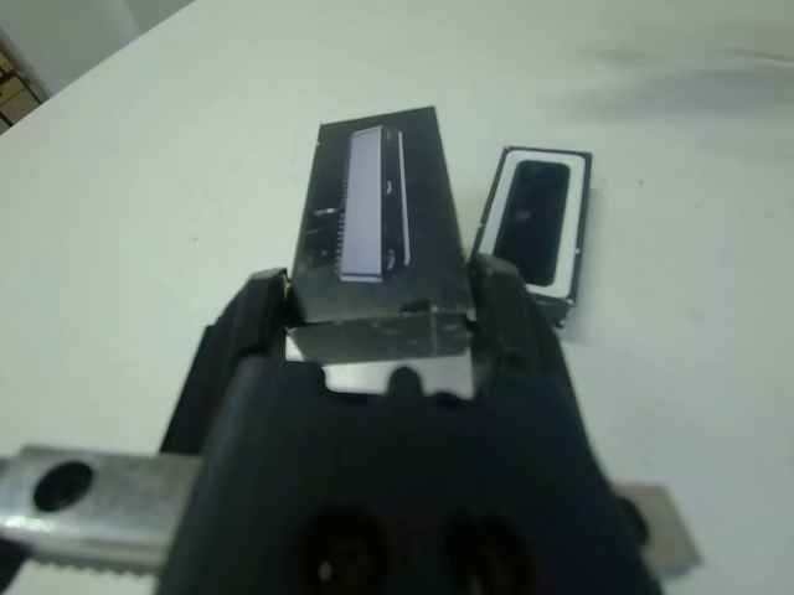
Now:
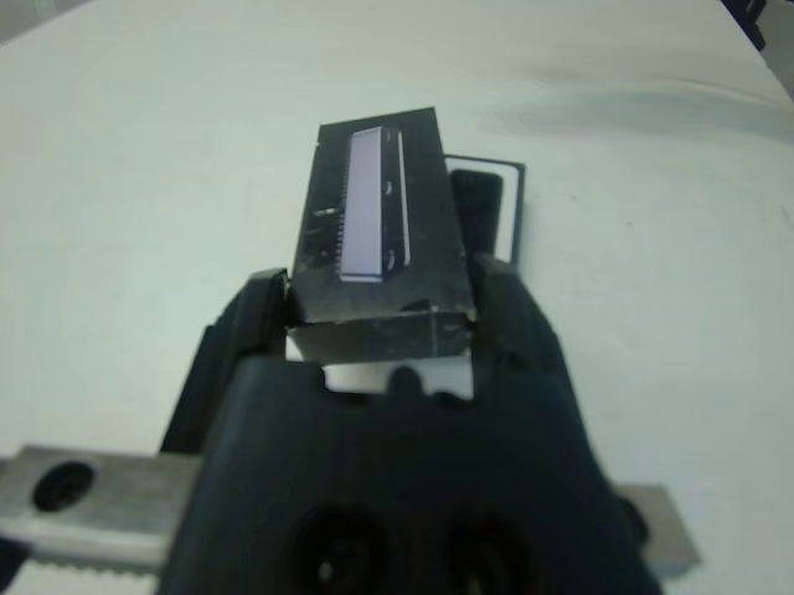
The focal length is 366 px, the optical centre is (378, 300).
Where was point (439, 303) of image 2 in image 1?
moved
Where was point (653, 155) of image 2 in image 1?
[724, 138]
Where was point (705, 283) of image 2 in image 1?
[770, 266]
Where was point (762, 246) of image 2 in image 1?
out of view
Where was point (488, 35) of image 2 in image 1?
[553, 19]
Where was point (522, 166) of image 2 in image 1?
[589, 155]
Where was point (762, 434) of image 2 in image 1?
out of view
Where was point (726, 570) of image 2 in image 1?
[769, 522]
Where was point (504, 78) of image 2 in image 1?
[570, 64]
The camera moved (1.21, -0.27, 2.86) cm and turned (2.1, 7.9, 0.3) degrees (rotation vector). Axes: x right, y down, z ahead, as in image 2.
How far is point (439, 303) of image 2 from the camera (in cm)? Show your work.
Match in image 1: it moved, so can't triangulate
Estimated depth ~ 9.4 cm
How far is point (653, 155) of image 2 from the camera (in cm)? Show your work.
Match in image 1: (724, 138)
Lens distortion: too large to triangulate
Estimated depth ~ 24.6 cm
